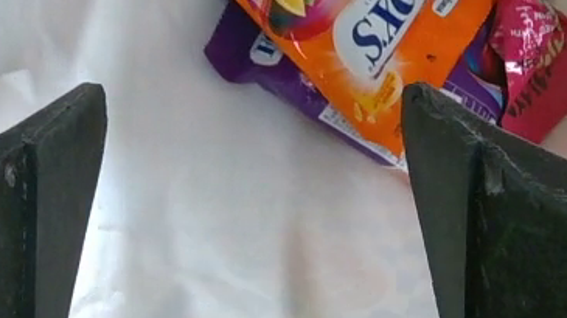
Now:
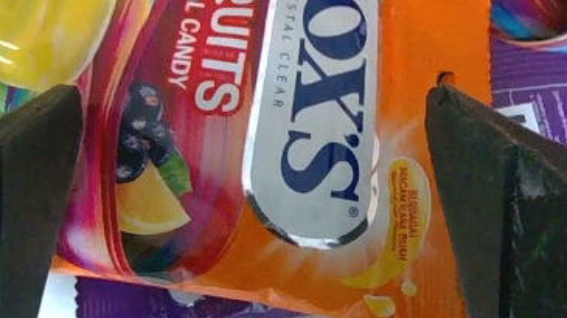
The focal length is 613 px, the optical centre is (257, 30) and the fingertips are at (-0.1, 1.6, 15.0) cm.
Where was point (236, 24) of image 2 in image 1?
out of view
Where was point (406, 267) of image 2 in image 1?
[374, 111]
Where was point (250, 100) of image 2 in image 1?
out of view
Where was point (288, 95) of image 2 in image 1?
[371, 3]
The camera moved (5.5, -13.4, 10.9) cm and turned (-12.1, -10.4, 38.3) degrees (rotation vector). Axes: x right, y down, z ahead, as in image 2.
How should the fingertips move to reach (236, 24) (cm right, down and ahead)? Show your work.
In image 1: out of view, so can't triangulate
Estimated depth: about 16.7 cm
Right of the camera = (x - centre x) * depth / focal length = (236 - 257) * 16.7 / 613 = -0.6 cm
Down from the camera = (y - centre y) * depth / focal length = (24 - 30) * 16.7 / 613 = -0.2 cm
From the fingertips = (right, down, depth) - fingertips = (-0.6, -0.2, 16.7) - (-0.1, 1.6, 15.0) = (-0.5, -1.8, 1.7) cm
Would the fingertips close on that exact spot? no
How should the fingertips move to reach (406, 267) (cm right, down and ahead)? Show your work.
In image 1: (374, 111)
Lens distortion: small
Without the rotation = (374, 111) rotated by (12.1, 10.4, -38.3) degrees = (472, -142)
Disparity in y = -142 - 267 = -409 px
Pixels from centre = -142 - 30 = -172 px
Depth = (focal length * move down - pixels from centre * move ahead) / disparity = (613 * (-13.4) - (-172) * 10.9) / (-409) = (-8214.2 - (-1874.8)) / (-409) = -6339.4 / (-409) = 15.5 cm
Right of the camera = (x - centre x) * depth / focal length = (406 - 257) * 15.5 / 613 = 3.8 cm
Down from the camera = (y - centre y) * depth / focal length = (267 - 30) * 15.5 / 613 = 6.0 cm
From the fingertips = (right, down, depth) - fingertips = (3.8, 6.0, 15.5) - (-0.1, 1.6, 15.0) = (3.9, 4.4, 0.5) cm
Would the fingertips close on that exact spot? no
